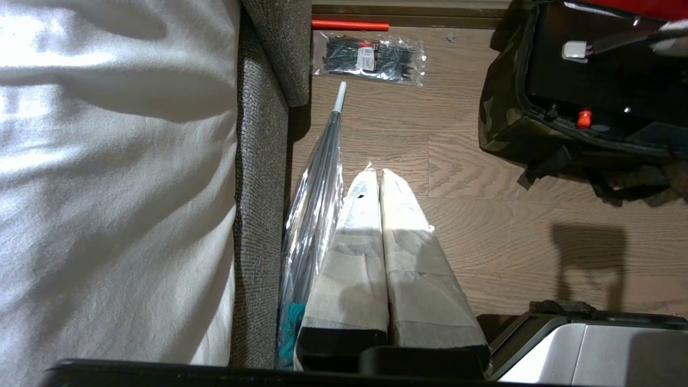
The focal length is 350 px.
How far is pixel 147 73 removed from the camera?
0.621 feet

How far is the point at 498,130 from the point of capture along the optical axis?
608mm

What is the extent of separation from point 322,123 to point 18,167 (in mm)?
595

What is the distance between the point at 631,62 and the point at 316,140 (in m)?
0.529

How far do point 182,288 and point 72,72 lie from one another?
0.141 m

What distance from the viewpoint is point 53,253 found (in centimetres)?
13.7

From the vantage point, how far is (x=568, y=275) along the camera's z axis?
63.1cm

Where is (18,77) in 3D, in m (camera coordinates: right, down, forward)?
(-0.119, -0.046, 0.129)

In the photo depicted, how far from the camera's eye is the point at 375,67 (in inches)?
28.30

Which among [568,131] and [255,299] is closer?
[255,299]

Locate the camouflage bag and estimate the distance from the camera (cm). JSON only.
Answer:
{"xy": [500, 123], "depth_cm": 60.5}

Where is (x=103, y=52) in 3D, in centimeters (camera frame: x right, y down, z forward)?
(-11.0, -6.9, 16.0)

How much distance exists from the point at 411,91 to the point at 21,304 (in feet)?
2.263

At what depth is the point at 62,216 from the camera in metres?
0.141

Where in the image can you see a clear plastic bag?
[314,204]

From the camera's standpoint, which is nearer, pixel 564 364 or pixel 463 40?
pixel 564 364

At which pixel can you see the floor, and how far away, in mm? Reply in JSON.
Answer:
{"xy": [484, 215], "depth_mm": 657}

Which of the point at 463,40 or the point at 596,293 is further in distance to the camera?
the point at 463,40

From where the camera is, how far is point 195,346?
251mm

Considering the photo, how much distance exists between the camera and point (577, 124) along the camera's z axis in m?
0.524
